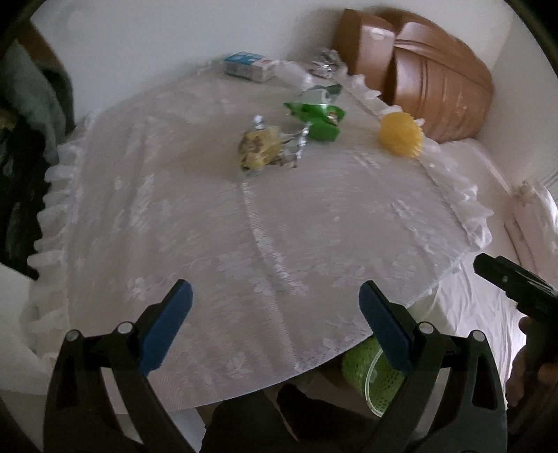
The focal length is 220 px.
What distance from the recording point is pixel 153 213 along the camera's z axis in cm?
23.2

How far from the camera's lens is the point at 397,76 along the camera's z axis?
432 mm

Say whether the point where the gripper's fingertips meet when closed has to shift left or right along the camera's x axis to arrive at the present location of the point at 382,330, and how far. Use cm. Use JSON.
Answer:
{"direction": "right", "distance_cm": 4.8}

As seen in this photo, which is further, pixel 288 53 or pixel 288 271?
pixel 288 53

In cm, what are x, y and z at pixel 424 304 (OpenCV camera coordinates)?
(46.3, 24.1, 51.8)

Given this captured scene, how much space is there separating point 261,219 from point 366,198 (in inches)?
5.37

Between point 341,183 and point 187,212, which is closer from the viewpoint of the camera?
point 187,212

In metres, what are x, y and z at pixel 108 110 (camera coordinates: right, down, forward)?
(-0.393, -0.274, 0.335)

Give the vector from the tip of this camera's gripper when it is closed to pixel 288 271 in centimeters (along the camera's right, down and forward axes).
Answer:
(1.3, 1.0, 8.0)

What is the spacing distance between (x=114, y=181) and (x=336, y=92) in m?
0.398

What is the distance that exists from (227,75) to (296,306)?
1.563 ft

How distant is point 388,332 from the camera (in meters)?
0.075

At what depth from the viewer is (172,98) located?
34.5 centimetres

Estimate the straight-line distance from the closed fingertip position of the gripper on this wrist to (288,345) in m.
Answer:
0.090

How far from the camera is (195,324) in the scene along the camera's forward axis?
182 millimetres

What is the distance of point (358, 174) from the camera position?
273 millimetres

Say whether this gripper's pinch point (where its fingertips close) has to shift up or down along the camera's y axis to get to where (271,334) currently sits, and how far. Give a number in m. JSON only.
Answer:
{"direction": "down", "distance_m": 0.065}

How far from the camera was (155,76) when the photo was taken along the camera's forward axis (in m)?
0.352

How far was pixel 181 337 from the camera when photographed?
0.174 m

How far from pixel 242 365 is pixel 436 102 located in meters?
0.977

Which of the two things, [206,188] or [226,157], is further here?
[226,157]

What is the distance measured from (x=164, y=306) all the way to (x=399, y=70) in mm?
726

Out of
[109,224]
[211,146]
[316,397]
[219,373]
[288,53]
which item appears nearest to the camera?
[219,373]

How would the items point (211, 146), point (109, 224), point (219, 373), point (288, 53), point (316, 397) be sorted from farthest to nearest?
point (316, 397) → point (288, 53) → point (211, 146) → point (109, 224) → point (219, 373)

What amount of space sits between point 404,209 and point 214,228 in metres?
0.243

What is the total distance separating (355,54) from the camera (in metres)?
0.383

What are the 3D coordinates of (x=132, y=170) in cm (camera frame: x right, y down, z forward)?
(-21.3, -8.4, 26.1)
